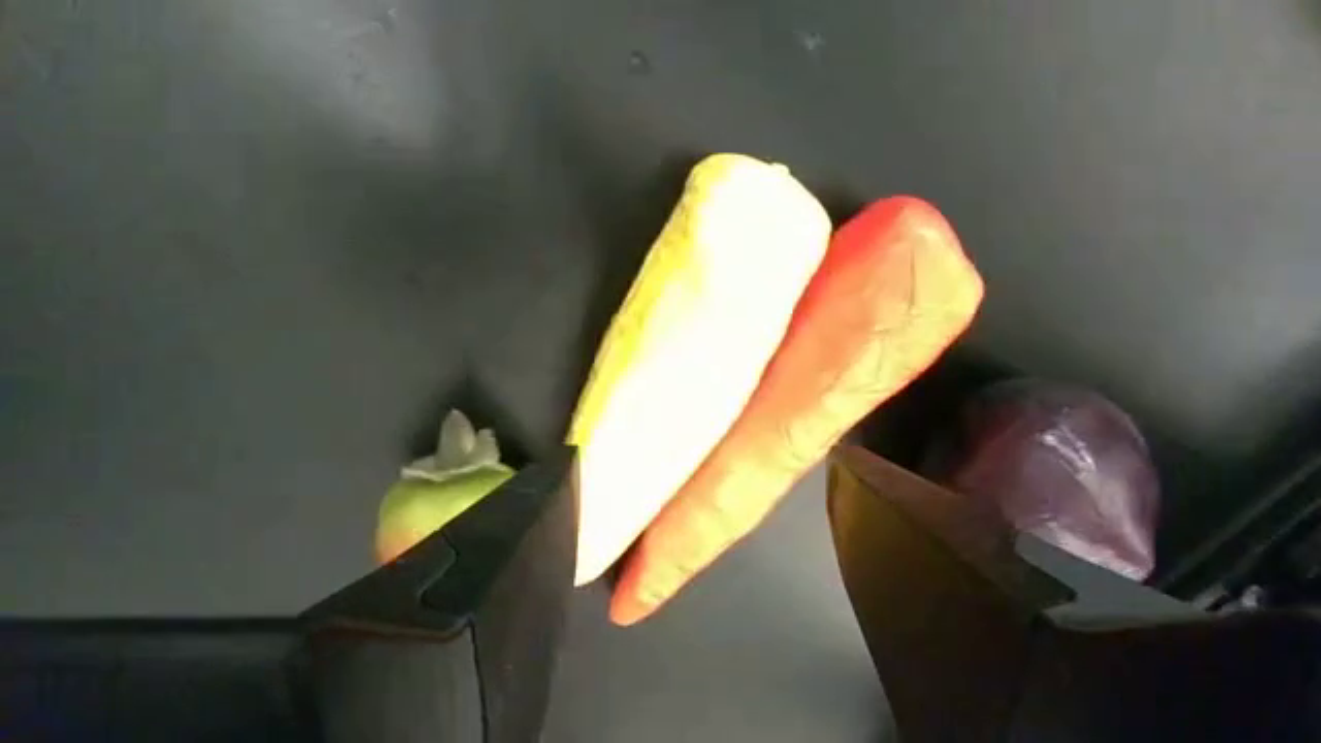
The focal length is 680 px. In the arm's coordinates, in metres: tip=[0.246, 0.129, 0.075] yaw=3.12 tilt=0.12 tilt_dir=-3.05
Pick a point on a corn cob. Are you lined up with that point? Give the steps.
Corn cob: pixel (692, 339)
Going straight down, the gripper lands at: (675, 369)
Gap right in the image ~ 0.004 m
Gap up in the image ~ 0.007 m
Image right, in the arm's axes = (cos(yaw), sin(yaw)) = (cos(3.12), sin(3.12)) = (-1.000, 0.022)
Image up, in the arm's axes = (-sin(yaw), cos(yaw)) = (-0.022, -1.000)
Move = gap right * image right + gap up * image up = 0.004 * (-1.000, 0.022) + 0.007 * (-0.022, -1.000) = (-0.004, -0.007) m
New position = tip + move = (0.246, 0.129) + (-0.004, -0.007) = (0.242, 0.122) m
Distance to move = sqrt((-0.004)**2 + (-0.007)**2) = 0.008 m
Lined up (within 0.02 m)? 0.008 < 0.02, so yes
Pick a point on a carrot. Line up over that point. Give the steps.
Carrot: pixel (816, 382)
Going straight down, the gripper lands at: (675, 369)
Gap right in the image ~ 0.035 m
Gap up in the image ~ -0.005 m
Image right, in the arm's axes = (cos(yaw), sin(yaw)) = (cos(3.12), sin(3.12)) = (-1.000, 0.022)
Image up, in the arm's axes = (-sin(yaw), cos(yaw)) = (-0.022, -1.000)
Move = gap right * image right + gap up * image up = 0.035 * (-1.000, 0.022) + (-0.005) * (-0.022, -1.000) = (-0.035, 0.006) m
New position = tip + move = (0.246, 0.129) + (-0.035, 0.006) = (0.211, 0.135) m
Distance to move = sqrt((-0.035)**2 + 0.006**2) = 0.036 m
Lined up before moving (within 0.02 m)? 0.036 >= 0.02, so no
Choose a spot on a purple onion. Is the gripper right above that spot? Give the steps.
Purple onion: pixel (1053, 471)
Going straight down, the gripper lands at: (675, 369)
Gap right in the image ~ 0.098 m
Gap up in the image ~ -0.028 m
Image right, in the arm's axes = (cos(yaw), sin(yaw)) = (cos(3.12), sin(3.12)) = (-1.000, 0.022)
Image up, in the arm's axes = (-sin(yaw), cos(yaw)) = (-0.022, -1.000)
Move = gap right * image right + gap up * image up = 0.098 * (-1.000, 0.022) + (-0.028) * (-0.022, -1.000) = (-0.097, 0.030) m
New position = tip + move = (0.246, 0.129) + (-0.097, 0.030) = (0.149, 0.159) m
Distance to move = sqrt((-0.097)**2 + 0.030**2) = 0.102 m
Lined up (within 0.02 m)? 0.102 >= 0.02, so no
